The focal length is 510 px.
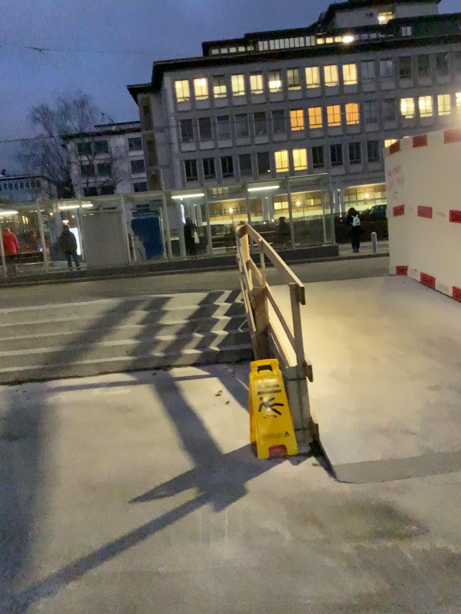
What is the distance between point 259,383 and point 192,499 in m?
0.94

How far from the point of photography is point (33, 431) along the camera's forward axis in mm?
4406

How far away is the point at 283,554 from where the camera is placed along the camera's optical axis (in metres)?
2.36

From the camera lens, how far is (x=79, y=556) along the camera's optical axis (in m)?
2.47

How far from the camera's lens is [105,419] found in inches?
181

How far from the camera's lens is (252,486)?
302 cm

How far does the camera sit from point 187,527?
8.66 ft

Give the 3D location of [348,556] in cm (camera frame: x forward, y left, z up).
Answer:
(229, -53, -116)

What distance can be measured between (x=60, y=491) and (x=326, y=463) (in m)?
1.67

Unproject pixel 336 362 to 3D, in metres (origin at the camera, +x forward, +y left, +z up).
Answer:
(4.82, -1.01, -0.59)

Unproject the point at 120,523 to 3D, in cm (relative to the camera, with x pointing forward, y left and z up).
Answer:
(274, 59, -120)

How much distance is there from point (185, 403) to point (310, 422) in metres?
1.80

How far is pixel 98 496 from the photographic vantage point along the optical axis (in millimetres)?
3057

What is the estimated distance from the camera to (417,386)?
13.4 ft

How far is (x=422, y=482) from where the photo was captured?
285 centimetres

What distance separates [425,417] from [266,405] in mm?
1130
